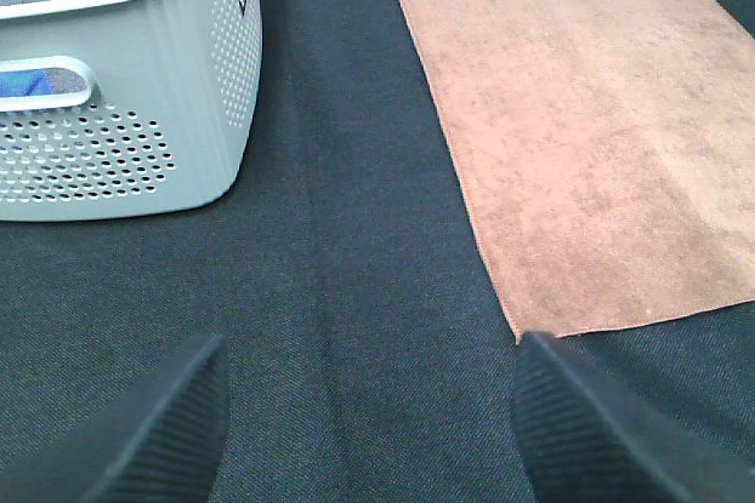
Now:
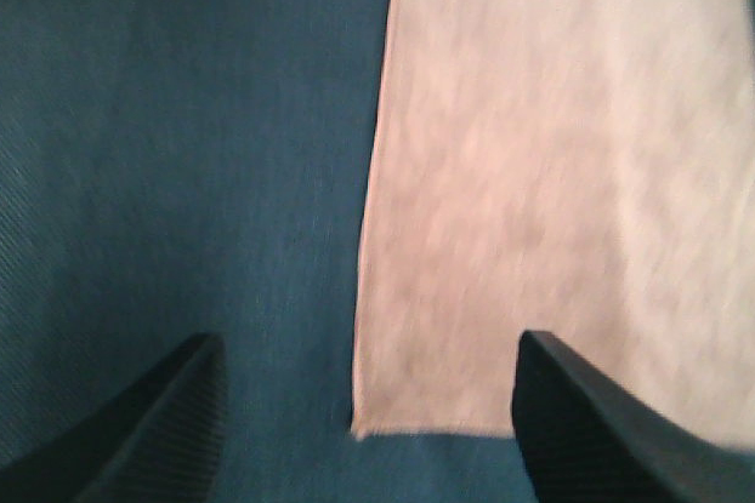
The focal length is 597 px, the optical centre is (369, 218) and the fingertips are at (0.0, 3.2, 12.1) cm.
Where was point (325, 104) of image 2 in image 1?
[424, 186]
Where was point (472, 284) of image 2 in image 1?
[569, 244]
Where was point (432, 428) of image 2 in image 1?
[577, 332]
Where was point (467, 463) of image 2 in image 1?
[619, 347]
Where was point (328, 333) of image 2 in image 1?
[480, 299]
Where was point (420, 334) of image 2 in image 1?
[543, 282]
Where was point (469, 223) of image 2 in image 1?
[548, 212]
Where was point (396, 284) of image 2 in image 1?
[511, 260]
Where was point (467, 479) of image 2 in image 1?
[624, 356]
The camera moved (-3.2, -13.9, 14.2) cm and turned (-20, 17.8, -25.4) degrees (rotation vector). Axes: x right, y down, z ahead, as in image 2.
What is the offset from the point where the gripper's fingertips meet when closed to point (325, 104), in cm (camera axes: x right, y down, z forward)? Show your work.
In image 1: (424, 186)
Lens distortion: small
Without the rotation = (424, 186) rotated by (20, -17.8, 25.4) degrees = (297, -46)
Shift in y = -46 - 104 = -150 px
Pixels from centre = -46 - 218 = -264 px
Depth = (focal length * move down - pixels from centre * move ahead) / shift = (597 * (-13.9) - (-264) * 14.2) / (-150) = (-8298.3 - (-3748.8)) / (-150) = -4549.5 / (-150) = 30.3 cm
Right of the camera = (x - centre x) * depth / focal length = (325 - 369) * 30.3 / 597 = -2.2 cm
Down from the camera = (y - centre y) * depth / focal length = (104 - 218) * 30.3 / 597 = -5.8 cm
From the fingertips = (right, down, depth) - fingertips = (-2.2, -5.8, 30.3) - (0.0, 3.2, 12.1) = (-2.2, -9.0, 18.2) cm
Would the fingertips close on that exact spot? no
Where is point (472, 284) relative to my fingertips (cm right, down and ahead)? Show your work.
In image 1: (569, 244)
Lens distortion: small
Without the rotation = (569, 244) rotated by (20, -17.8, 25.4) degrees = (399, 82)
Shift in y = 82 - 284 = -202 px
Pixels from centre = 82 - 218 = -136 px
Depth = (focal length * move down - pixels from centre * move ahead) / shift = (597 * (-13.9) - (-136) * 14.2) / (-202) = (-8298.3 - (-1931.2)) / (-202) = -6367.1 / (-202) = 31.5 cm
Right of the camera = (x - centre x) * depth / focal length = (472 - 369) * 31.5 / 597 = 5.4 cm
Down from the camera = (y - centre y) * depth / focal length = (284 - 218) * 31.5 / 597 = 3.5 cm
From the fingertips = (right, down, depth) - fingertips = (5.4, 3.5, 31.5) - (0.0, 3.2, 12.1) = (5.4, 0.3, 19.4) cm
Would the fingertips close on that exact spot? no
